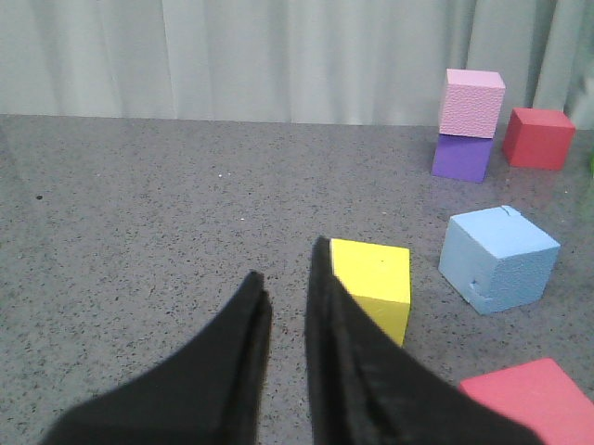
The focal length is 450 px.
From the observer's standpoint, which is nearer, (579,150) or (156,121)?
(579,150)

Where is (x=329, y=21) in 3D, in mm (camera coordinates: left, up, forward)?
(-44, 257, 651)

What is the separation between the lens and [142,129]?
69.1 cm

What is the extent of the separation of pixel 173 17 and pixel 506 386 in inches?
24.30

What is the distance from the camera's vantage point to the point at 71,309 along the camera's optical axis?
372 millimetres

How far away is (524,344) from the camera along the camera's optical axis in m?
0.345

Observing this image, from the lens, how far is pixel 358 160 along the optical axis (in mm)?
610

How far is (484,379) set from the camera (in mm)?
248

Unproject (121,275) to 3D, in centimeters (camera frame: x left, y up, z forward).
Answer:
(15.7, -6.6, 40.8)

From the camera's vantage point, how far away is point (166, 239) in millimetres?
454

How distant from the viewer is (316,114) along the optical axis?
2.360 feet

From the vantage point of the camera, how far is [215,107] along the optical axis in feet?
2.352

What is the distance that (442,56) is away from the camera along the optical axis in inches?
26.25

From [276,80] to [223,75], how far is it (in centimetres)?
8.0

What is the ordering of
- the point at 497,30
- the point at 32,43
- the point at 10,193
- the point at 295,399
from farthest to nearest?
the point at 32,43
the point at 497,30
the point at 10,193
the point at 295,399

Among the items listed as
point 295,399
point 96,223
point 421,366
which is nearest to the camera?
point 421,366

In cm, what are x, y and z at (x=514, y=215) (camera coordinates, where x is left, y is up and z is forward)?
(-18.5, -1.2, 39.1)

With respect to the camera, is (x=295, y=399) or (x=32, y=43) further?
(x=32, y=43)

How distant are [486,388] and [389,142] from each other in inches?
18.04

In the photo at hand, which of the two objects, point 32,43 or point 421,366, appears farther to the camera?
point 32,43

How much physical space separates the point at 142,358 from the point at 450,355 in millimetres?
224

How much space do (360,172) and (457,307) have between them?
0.242m

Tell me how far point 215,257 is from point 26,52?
1.654 ft
